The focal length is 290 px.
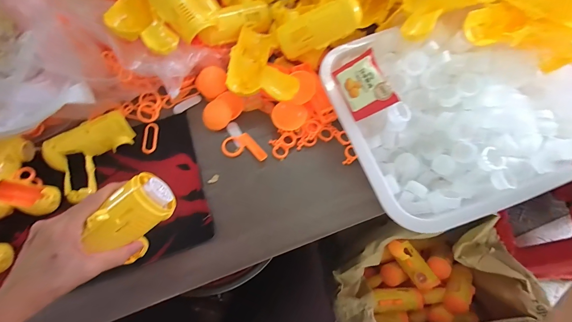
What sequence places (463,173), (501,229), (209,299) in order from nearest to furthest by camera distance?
(463,173)
(209,299)
(501,229)

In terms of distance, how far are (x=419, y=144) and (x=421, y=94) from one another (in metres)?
0.070

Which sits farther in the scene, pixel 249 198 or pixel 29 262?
pixel 249 198

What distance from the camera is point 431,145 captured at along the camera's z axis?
15.97 inches

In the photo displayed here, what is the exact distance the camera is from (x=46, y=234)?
0.949ft

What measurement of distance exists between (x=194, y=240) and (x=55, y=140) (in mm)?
271

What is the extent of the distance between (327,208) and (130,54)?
1.278 feet

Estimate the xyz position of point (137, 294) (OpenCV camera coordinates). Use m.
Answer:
(-0.208, 0.186, 0.403)

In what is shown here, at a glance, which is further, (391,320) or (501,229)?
(501,229)

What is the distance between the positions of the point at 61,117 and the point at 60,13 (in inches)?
6.16

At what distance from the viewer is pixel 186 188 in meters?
0.450

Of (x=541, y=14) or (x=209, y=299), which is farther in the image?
(x=209, y=299)

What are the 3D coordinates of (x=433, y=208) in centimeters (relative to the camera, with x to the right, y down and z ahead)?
(19.2, 6.2, 37.3)

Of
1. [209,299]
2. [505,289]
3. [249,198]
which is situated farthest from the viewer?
[505,289]

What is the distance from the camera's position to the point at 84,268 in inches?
11.56

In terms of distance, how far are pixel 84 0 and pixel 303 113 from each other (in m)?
0.382

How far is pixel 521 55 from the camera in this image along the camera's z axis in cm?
40.3

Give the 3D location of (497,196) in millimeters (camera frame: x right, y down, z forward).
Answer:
(268, 44, 365)

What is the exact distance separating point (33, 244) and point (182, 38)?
13.06 inches

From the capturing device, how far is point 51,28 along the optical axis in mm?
438

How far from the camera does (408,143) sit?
41.0 centimetres

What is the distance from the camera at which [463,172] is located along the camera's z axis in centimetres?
38.0

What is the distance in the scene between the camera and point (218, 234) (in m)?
0.426
